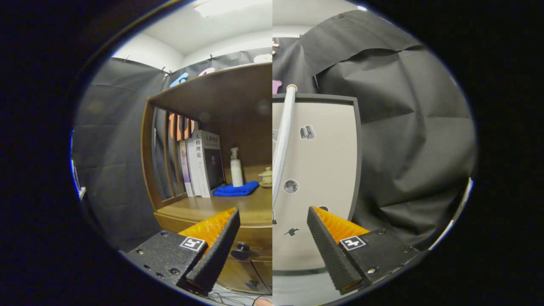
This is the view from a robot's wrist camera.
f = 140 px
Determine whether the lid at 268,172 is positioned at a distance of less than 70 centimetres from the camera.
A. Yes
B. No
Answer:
A. Yes
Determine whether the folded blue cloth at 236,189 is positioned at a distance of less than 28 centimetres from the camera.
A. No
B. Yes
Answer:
A. No
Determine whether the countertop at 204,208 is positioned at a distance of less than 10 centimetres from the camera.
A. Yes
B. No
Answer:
B. No
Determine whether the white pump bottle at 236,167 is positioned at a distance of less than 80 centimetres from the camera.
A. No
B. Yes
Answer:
B. Yes
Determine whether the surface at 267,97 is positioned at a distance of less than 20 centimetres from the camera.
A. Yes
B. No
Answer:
B. No
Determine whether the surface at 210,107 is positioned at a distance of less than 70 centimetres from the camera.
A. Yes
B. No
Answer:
A. Yes
